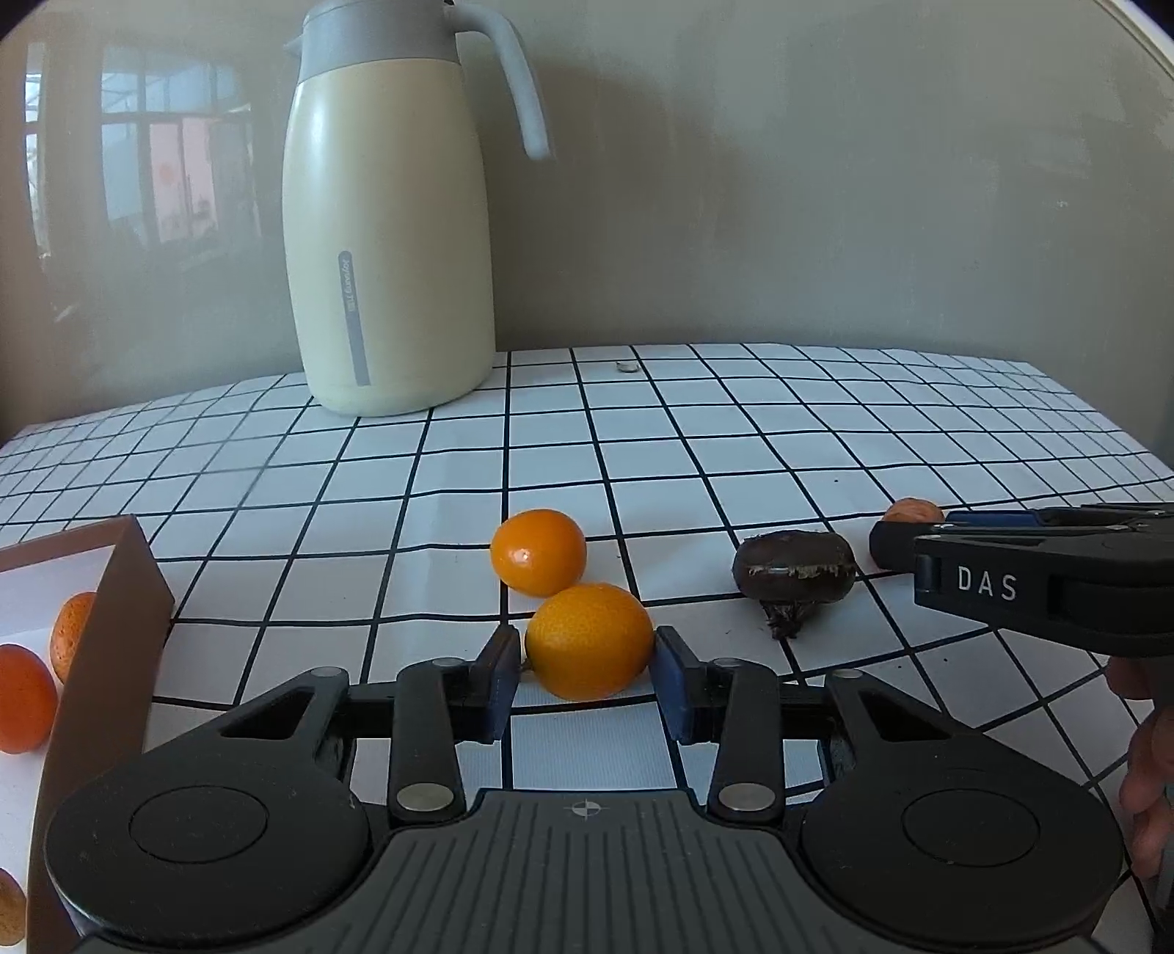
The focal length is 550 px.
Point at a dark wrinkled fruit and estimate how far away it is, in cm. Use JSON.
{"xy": [792, 571], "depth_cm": 16.8}
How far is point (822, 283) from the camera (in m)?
0.422
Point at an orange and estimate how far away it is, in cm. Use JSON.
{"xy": [588, 641], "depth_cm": 13.6}
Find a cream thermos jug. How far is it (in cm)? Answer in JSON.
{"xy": [385, 213], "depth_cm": 25.1}
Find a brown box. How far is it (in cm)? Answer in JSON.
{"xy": [124, 614], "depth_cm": 13.8}
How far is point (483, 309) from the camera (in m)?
0.328
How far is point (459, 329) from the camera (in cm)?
31.2
